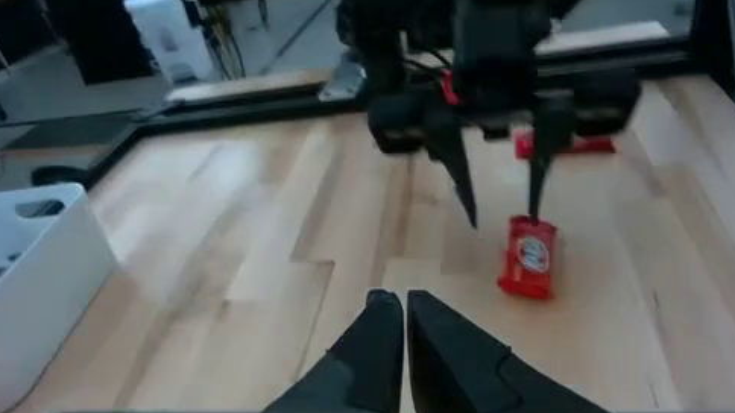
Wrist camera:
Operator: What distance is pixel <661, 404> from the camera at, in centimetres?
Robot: Approximately 26.0 centimetres.
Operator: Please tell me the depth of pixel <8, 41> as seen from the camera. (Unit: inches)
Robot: 176.3 inches or so.
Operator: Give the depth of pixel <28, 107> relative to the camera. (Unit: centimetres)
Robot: It's roughly 402.9 centimetres from the lens.
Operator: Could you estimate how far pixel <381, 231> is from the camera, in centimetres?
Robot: About 43.0 centimetres.
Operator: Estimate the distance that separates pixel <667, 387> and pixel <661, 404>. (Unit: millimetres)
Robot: Roughly 11 millimetres in a straight line.
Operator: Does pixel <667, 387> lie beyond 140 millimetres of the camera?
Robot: Yep.
